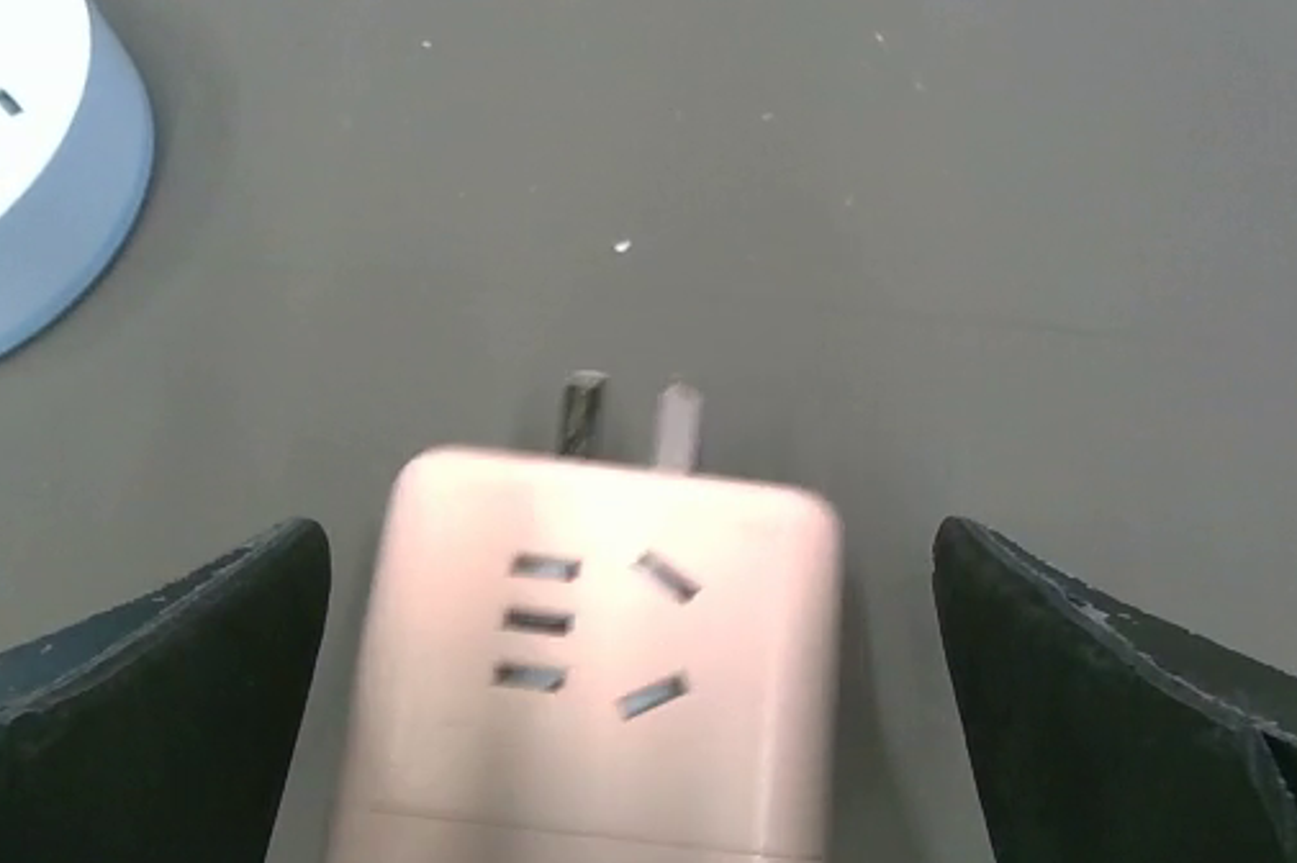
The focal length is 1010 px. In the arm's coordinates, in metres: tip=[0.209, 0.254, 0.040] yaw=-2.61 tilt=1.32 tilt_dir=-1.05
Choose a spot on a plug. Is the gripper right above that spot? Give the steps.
Plug: at (586, 782)
Spot straight below the gripper: (632, 543)
Error right in the picture ≈ -0.006 m
Error up in the picture ≈ -0.035 m
Picture right, in the arm's axes = (cos(yaw), sin(yaw)) = (cos(-2.61), sin(-2.61)) = (-0.862, -0.507)
Picture up, in the arm's axes = (-sin(yaw), cos(yaw)) = (0.507, -0.862)
Move = error right × picture right + error up × picture up = -0.006 × (-0.862, -0.507) + (-0.035) × (0.507, -0.862) = (-0.013, 0.033) m
New position = tip + move = (0.209, 0.254) + (-0.013, 0.033) = (0.196, 0.287) m
Length of the move = √((-0.013)² + 0.033²) = 0.035 m
Lined up (within 0.02 m)? 0.035 ≥ 0.02, so no
